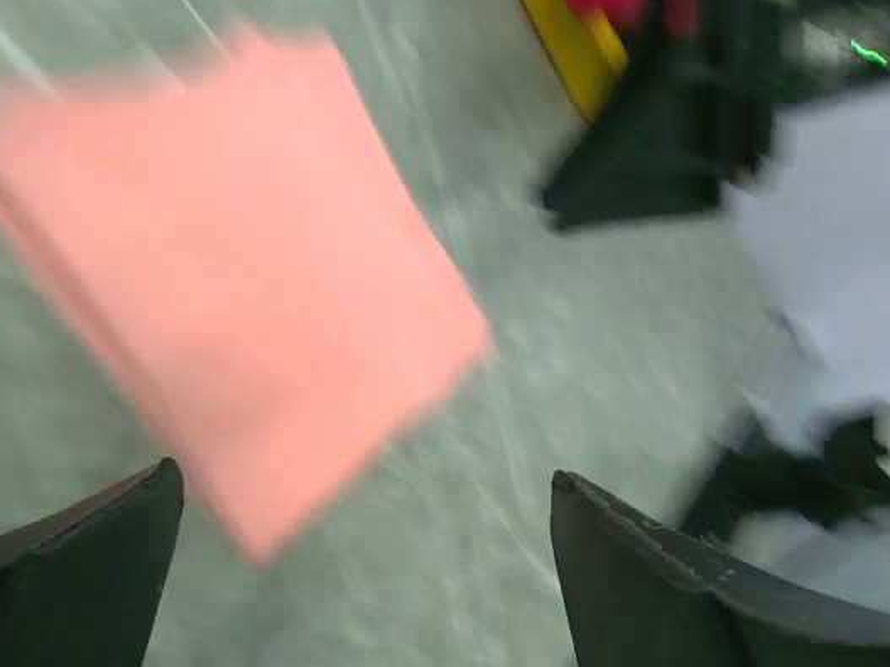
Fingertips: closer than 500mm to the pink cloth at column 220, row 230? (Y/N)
Y
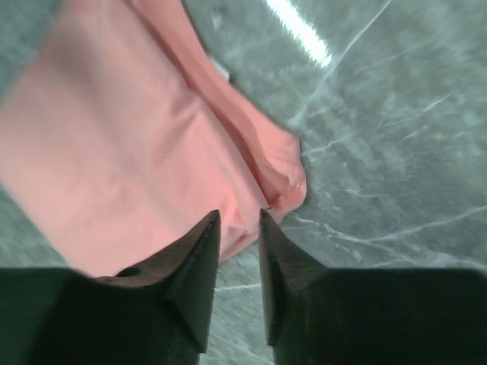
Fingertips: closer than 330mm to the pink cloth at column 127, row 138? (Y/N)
Y
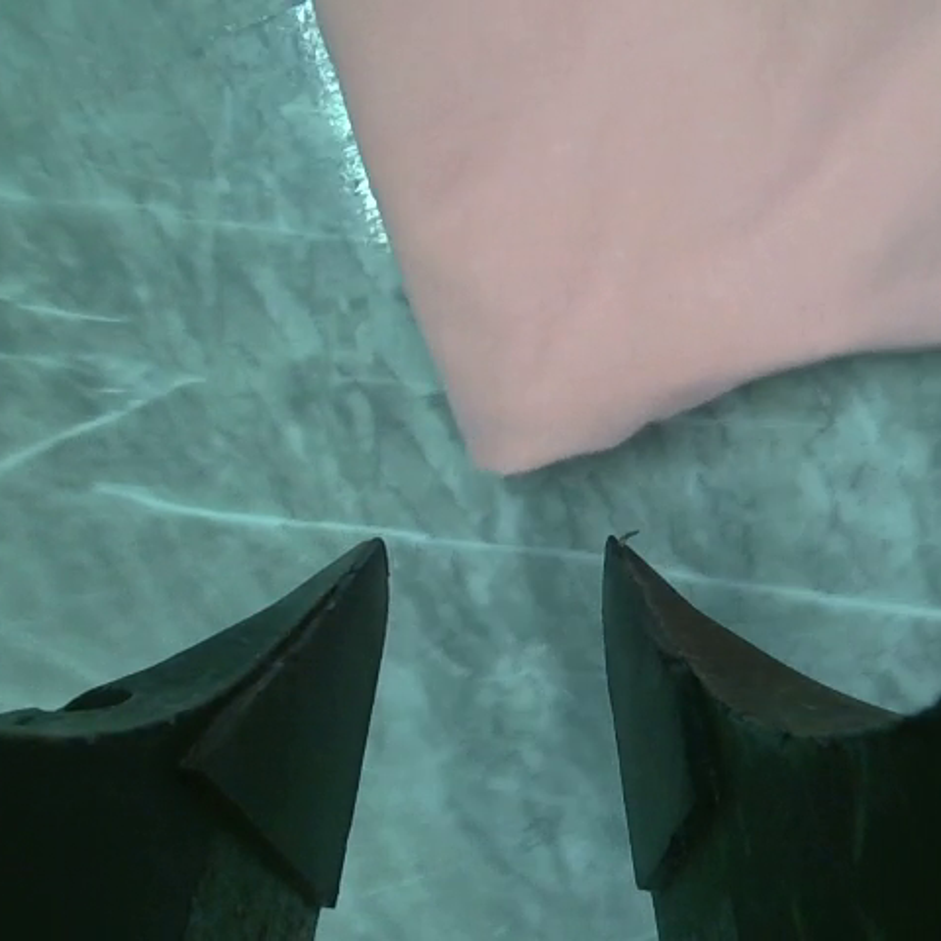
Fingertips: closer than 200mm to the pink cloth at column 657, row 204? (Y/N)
Y
